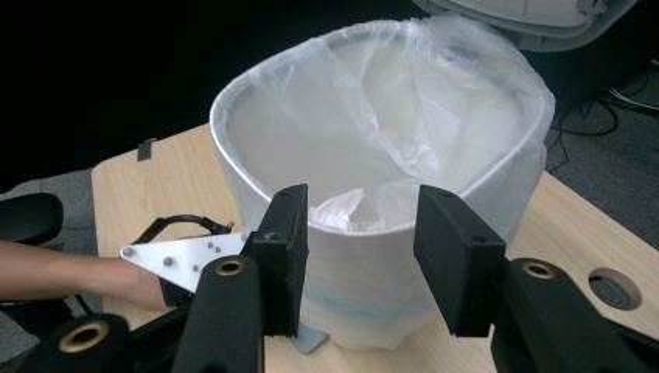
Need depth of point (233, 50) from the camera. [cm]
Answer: About 116.4 centimeters
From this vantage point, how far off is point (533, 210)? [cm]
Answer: About 44.5 centimeters
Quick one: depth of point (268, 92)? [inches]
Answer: About 10.3 inches
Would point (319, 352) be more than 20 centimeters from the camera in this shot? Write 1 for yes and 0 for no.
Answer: 1
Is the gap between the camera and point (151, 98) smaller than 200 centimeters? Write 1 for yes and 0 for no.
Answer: 1
